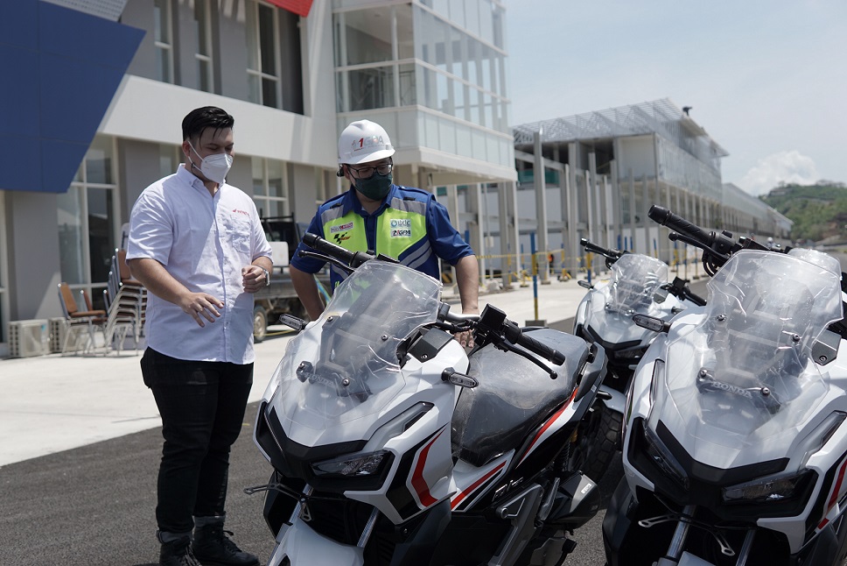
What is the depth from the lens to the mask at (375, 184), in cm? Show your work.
Opposite edges: (354, 184), (392, 184)
Physical size across the line of sight ≈ 13.1 cm
Size in pixels = 392 − 354 = 38 px
Focal length ≈ 1060 px
Distance = focal length × physical size ÷ size in pixels = 1060 × 13.1 ÷ 38 = 365.4 cm
